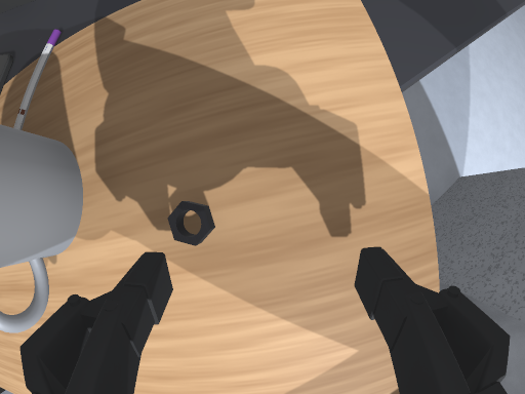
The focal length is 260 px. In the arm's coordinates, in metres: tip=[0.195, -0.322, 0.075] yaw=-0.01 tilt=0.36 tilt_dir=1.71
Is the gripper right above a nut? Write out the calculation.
Nut: at (180, 228)
Spot straight below the gripper: (265, 259)
Error right in the image ≈ -0.041 m
Error up in the image ≈ 0.016 m
Image right, in the arm's axes = (cos(yaw), sin(yaw)) = (cos(-0.01), sin(-0.01)) = (1.000, -0.010)
Image up, in the arm's axes = (-sin(yaw), cos(yaw)) = (0.010, 1.000)
Move = error right × image right + error up × image up = -0.041 × (1.000, -0.010) + 0.016 × (0.010, 1.000) = (-0.041, 0.016) m
Target = tip + move = (0.195, -0.322) + (-0.041, 0.016) = (0.154, -0.306) m
Length of the move = √((-0.041)² + 0.016²) = 0.044 m
Lined up (within 0.02 m)? 0.044 ≥ 0.02, so no
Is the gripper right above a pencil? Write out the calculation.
Pencil: at (35, 79)
Spot straight below the gripper: (265, 259)
Error right in the image ≈ -0.175 m
Error up in the image ≈ 0.124 m
Image right, in the arm's axes = (cos(yaw), sin(yaw)) = (cos(-0.01), sin(-0.01)) = (1.000, -0.010)
Image up, in the arm's axes = (-sin(yaw), cos(yaw)) = (0.010, 1.000)
Move = error right × image right + error up × image up = -0.175 × (1.000, -0.010) + 0.124 × (0.010, 1.000) = (-0.174, 0.126) m
Target = tip + move = (0.195, -0.322) + (-0.174, 0.126) = (0.021, -0.196) m
Length of the move = √((-0.174)² + 0.126²) = 0.215 m
Lined up (within 0.02 m)? 0.215 ≥ 0.02, so no
